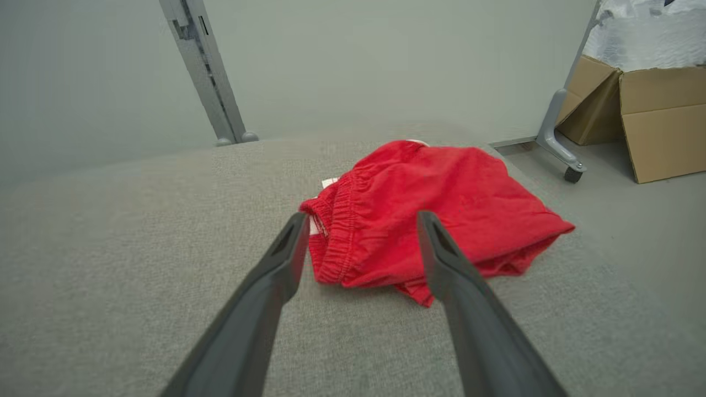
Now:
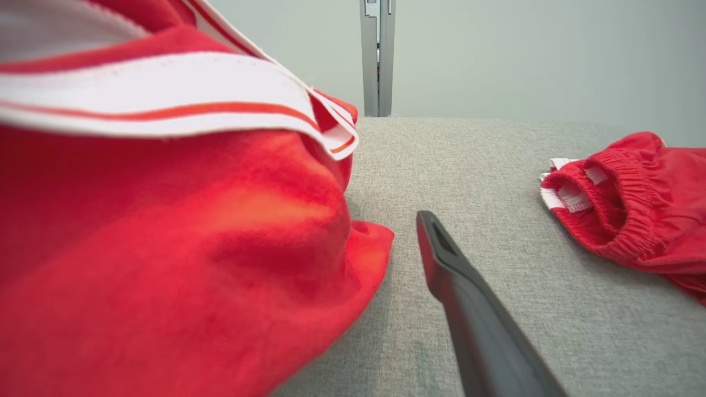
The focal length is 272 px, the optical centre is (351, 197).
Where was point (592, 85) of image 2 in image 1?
[419, 77]
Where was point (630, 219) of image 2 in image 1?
[327, 251]
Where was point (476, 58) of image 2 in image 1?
[310, 67]
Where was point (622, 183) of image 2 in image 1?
[334, 211]
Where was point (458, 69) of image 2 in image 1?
[296, 79]
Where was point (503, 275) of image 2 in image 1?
hidden
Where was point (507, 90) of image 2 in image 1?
[348, 92]
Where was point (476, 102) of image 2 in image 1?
[324, 107]
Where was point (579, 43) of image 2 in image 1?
[398, 42]
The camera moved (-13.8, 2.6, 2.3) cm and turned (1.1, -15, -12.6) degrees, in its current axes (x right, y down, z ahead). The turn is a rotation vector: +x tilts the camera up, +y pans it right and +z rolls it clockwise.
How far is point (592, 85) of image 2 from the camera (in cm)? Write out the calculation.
In image 1: (419, 77)
Lens distortion: too large to triangulate
Estimated depth ≈ 58.0 cm
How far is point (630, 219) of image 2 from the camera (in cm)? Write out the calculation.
In image 1: (327, 251)
Lens distortion: too large to triangulate
Estimated depth ≈ 15.0 cm
